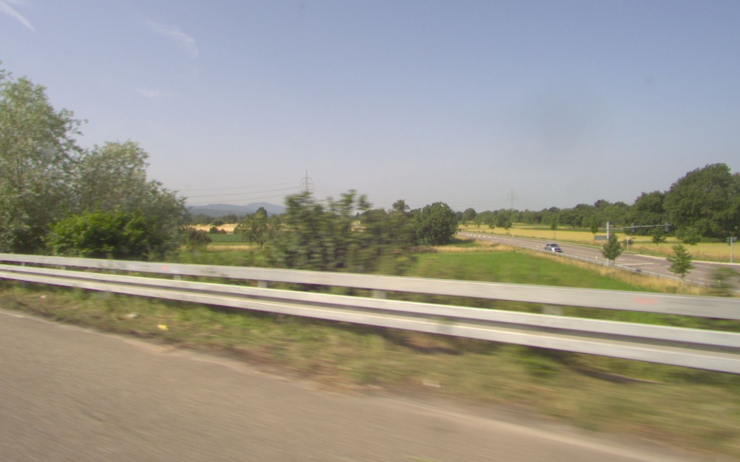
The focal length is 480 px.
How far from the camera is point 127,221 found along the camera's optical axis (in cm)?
1717

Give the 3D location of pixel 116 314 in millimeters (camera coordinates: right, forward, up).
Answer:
(-4457, 8210, -1404)

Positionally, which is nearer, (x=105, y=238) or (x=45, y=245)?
(x=105, y=238)

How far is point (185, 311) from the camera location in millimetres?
7749

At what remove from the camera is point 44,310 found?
8.71 meters

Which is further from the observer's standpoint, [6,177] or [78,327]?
[6,177]

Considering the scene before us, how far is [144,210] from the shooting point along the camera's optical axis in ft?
61.7

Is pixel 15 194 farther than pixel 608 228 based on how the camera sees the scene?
No

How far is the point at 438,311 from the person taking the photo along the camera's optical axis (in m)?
7.74

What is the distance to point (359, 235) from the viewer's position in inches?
413

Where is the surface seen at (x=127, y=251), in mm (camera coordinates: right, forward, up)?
(-8118, 15624, -671)

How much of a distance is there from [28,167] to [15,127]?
4.79 feet

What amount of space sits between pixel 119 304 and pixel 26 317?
1732 millimetres

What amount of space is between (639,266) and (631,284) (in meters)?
20.9

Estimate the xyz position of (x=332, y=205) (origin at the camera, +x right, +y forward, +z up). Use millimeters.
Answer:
(-841, 10570, 542)

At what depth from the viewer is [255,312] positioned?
687 cm

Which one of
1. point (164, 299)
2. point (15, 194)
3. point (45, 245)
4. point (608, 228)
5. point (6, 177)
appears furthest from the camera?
point (608, 228)

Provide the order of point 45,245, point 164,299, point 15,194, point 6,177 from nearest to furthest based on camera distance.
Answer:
point 164,299 → point 15,194 → point 6,177 → point 45,245

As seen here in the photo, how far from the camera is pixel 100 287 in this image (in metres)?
8.79

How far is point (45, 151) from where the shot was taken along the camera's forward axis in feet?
64.0

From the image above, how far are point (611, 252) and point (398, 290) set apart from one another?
59.4 meters

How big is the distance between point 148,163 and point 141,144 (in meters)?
0.77

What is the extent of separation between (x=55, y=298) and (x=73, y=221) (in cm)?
769
